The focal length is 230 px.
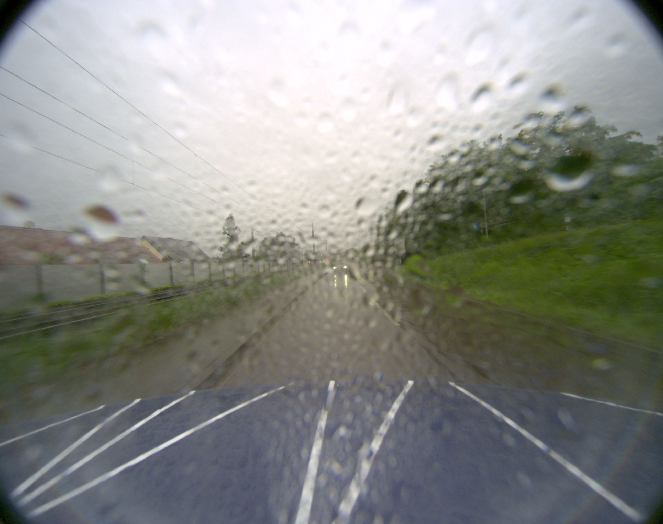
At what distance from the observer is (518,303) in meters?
6.33

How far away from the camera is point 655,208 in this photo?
10.7 metres

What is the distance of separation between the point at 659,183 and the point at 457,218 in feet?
57.9

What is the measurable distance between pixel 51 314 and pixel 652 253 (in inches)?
767

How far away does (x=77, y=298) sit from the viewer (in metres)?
11.1

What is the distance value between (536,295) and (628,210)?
11337 mm

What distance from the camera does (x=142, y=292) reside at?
573 inches

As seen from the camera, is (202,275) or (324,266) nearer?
(202,275)

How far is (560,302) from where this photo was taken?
5.57 m

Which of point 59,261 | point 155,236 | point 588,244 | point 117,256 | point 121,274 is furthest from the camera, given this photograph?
point 155,236

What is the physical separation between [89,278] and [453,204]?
27.8 metres

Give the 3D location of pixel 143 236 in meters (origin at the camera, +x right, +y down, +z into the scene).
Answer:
(-30.21, -4.50, 37.21)

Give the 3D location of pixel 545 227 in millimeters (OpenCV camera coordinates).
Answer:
(15903, -2795, 17368)

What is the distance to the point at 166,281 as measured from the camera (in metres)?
16.7

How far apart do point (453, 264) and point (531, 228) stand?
1365 centimetres

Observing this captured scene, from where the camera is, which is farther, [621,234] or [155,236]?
[155,236]

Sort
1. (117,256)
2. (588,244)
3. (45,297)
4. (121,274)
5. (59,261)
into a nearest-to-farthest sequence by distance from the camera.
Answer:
1. (588,244)
2. (45,297)
3. (121,274)
4. (59,261)
5. (117,256)

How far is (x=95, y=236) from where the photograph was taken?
28346 mm

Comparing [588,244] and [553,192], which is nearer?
[588,244]

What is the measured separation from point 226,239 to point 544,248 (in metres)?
48.5

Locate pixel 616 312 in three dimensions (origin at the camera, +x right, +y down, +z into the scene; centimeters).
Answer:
(567, 95, 465)

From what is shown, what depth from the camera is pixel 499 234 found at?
21514 millimetres

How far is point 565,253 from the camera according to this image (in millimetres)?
8095
